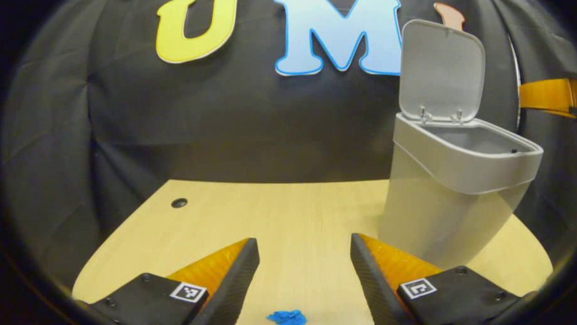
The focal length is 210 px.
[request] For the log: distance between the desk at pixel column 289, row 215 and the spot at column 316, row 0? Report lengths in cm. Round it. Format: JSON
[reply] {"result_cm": 76}
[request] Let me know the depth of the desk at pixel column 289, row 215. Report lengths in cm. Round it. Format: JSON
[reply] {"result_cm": 57}
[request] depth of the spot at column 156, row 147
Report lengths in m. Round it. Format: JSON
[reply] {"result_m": 0.71}
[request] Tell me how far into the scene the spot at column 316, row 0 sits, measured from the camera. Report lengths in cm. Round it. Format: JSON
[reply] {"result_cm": 42}
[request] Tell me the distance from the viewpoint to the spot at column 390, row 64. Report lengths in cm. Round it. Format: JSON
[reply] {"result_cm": 50}
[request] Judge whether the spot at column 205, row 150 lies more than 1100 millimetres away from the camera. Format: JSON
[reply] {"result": false}
